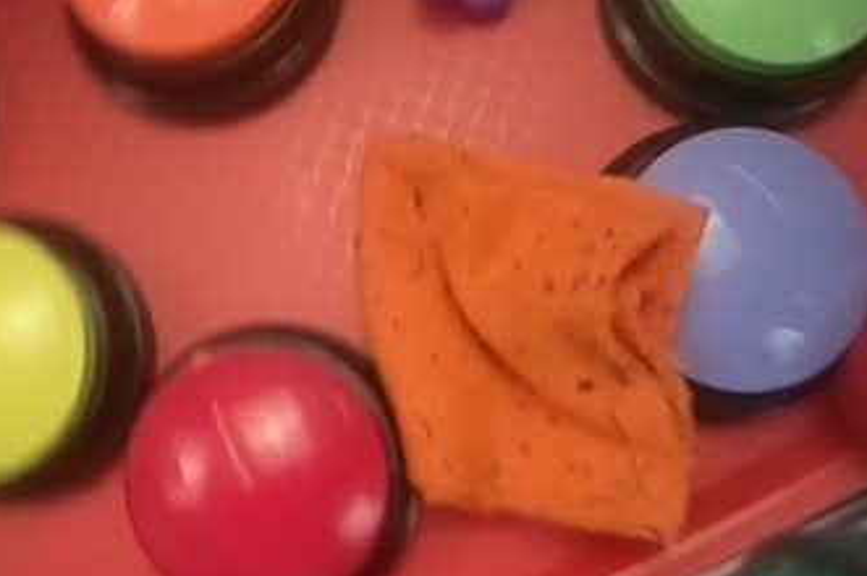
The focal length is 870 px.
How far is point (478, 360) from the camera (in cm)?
24.9
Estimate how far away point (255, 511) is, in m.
0.239
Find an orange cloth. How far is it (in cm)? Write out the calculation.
Pixel: (519, 286)
Endpoints: (516, 512), (537, 164)
Apparent size = √((537 - 516)² + (512 - 164)²) = 349 px
True size ≈ 9.7 cm
Distance = focal length × true size / apparent size = 870 × 9.7 / 349 = 24.2 cm
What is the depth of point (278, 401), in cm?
24.0
